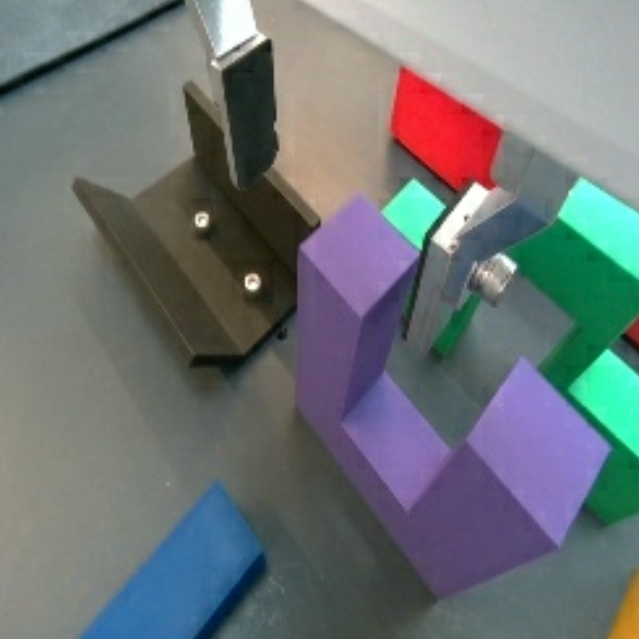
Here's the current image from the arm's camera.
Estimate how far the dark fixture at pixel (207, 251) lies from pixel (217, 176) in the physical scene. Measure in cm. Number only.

4.3

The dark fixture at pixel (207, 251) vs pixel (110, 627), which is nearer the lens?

pixel (110, 627)

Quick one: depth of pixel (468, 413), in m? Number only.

0.227

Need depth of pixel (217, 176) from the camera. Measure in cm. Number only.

26.9

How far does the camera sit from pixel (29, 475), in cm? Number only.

19.8

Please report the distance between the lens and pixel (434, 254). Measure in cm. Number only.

11.0

